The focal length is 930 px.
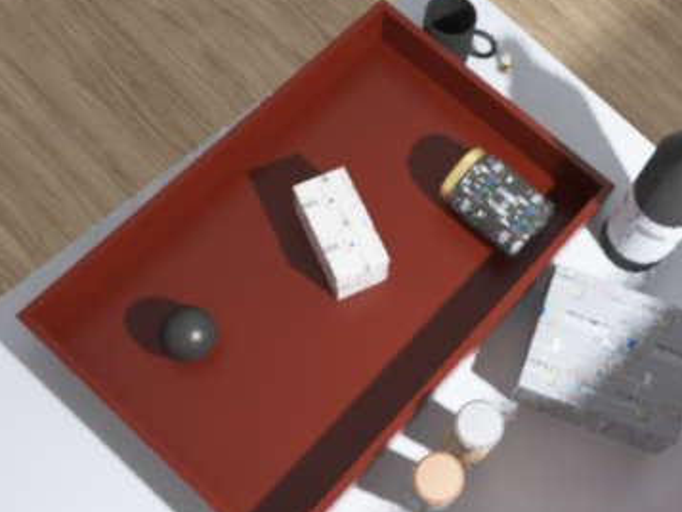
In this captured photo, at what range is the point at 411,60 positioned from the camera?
1276 mm

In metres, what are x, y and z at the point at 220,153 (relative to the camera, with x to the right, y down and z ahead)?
(-0.146, -0.126, 1.165)

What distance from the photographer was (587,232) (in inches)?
47.23

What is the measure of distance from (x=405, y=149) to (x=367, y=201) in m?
0.09

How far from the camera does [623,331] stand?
106.9 cm

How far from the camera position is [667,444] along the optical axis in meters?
1.04

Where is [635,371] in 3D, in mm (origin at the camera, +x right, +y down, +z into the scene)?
(339, 134, 1053)

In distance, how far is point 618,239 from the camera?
1.13 metres

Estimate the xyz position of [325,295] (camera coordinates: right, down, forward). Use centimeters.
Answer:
(-1.8, 4.8, 116.8)

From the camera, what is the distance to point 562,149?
115.8 centimetres

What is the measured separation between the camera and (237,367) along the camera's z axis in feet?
3.73

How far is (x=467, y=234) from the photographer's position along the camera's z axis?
1196 millimetres

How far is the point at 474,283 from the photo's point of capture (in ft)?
3.85
